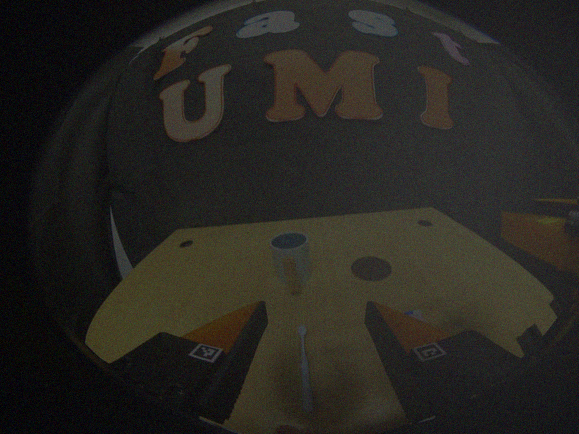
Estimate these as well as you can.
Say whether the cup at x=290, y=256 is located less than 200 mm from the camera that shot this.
No
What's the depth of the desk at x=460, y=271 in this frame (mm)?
316 mm
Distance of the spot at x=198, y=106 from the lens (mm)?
519 mm
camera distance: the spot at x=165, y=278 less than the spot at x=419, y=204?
Yes
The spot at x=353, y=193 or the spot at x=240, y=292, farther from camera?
The spot at x=353, y=193
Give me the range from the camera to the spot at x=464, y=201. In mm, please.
615 mm
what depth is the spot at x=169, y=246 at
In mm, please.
640 mm
